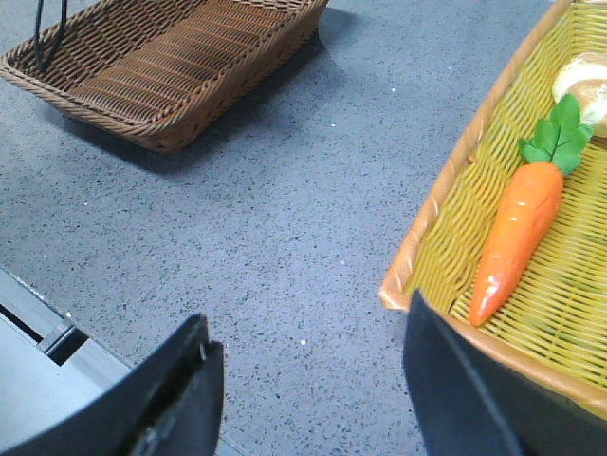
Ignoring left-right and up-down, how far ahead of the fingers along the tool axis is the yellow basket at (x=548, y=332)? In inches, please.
6.4 in
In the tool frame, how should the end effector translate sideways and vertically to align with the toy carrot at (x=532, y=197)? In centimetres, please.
right 16.1 cm, down 3.3 cm
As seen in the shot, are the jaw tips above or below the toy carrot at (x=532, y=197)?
below
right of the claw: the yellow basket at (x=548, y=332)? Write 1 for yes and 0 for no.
1
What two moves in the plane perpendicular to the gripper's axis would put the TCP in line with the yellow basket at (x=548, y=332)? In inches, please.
right 6.2 in, down 4.2 in
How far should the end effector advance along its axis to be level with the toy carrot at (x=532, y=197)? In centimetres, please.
22.2 cm
